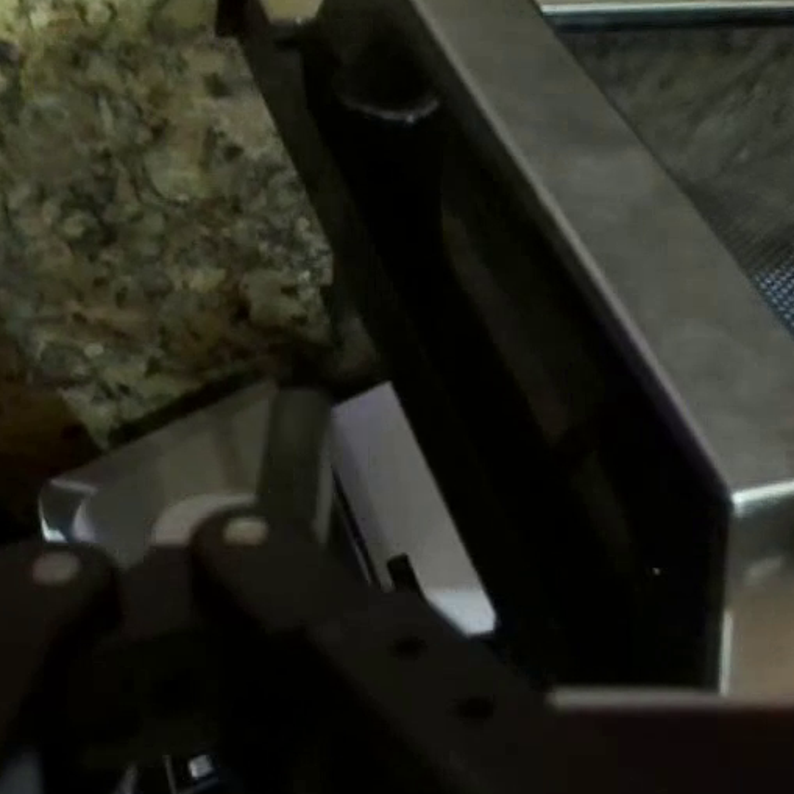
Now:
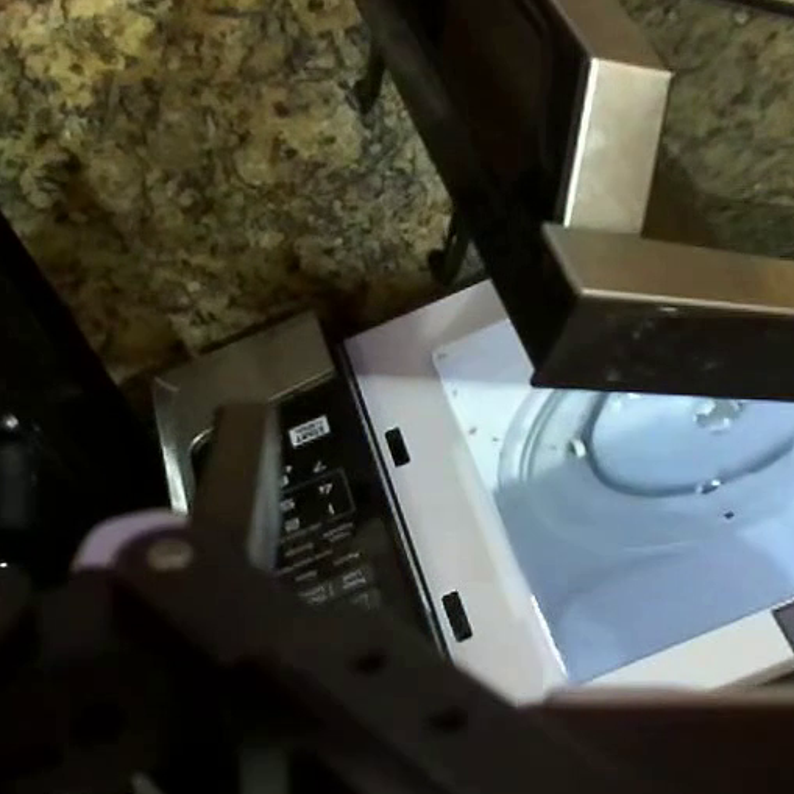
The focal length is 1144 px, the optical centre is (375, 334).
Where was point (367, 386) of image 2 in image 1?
[363, 492]
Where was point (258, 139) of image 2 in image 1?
[181, 133]
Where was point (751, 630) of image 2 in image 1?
out of view
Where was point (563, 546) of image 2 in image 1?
hidden
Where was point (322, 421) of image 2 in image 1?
hidden
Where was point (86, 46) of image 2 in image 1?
out of view
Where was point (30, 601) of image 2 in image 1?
on the gripper
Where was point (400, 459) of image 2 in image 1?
hidden
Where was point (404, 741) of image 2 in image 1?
on the gripper
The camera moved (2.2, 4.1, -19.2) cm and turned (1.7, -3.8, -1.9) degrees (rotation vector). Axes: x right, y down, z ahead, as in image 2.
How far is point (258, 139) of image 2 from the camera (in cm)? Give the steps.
Match in image 1: (181, 133)
Lens distortion: small
With the camera's turn undone = (181, 133) rotated by (-1.7, 3.8, 1.9) degrees = (265, 164)
Parallax in y = 164 - 139 = 25 px
Pixels from centre = 164 - 334 = -170 px
Depth = (focal length × move down - pixels from centre × move ahead) / parallax = (1144 × 4.1 - (-170) × (-19.2)) / 25 = (4690.4 - 3264) / 25 = 1426.4 / 25 = 57.1 cm
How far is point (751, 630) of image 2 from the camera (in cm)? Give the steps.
Match in image 1: out of view, so can't triangulate
Depth ≈ 45.5 cm
